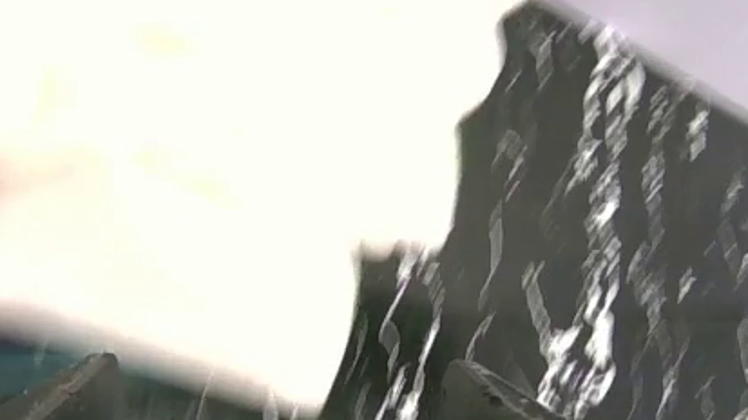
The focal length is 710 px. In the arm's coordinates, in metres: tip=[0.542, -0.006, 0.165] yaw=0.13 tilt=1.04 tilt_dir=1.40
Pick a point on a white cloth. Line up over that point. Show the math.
White cloth: at (116, 96)
Spot straight below the gripper: (199, 376)
Gap right in the image ≈ -0.023 m
Gap up in the image ≈ 0.081 m
Image right, in the arm's axes = (cos(yaw), sin(yaw)) = (cos(0.13), sin(0.13)) = (0.992, 0.130)
Image up, in the arm's axes = (-sin(yaw), cos(yaw)) = (-0.130, 0.992)
Move = gap right × image right + gap up × image up = -0.023 × (0.992, 0.130) + 0.081 × (-0.130, 0.992) = (-0.033, 0.077) m
New position = tip + move = (0.542, -0.006) + (-0.033, 0.077) = (0.509, 0.071) m
Length of the move = √((-0.033)² + 0.077²) = 0.084 m
Lined up to begin with (within 0.02 m)? 0.084 ≥ 0.02, so no
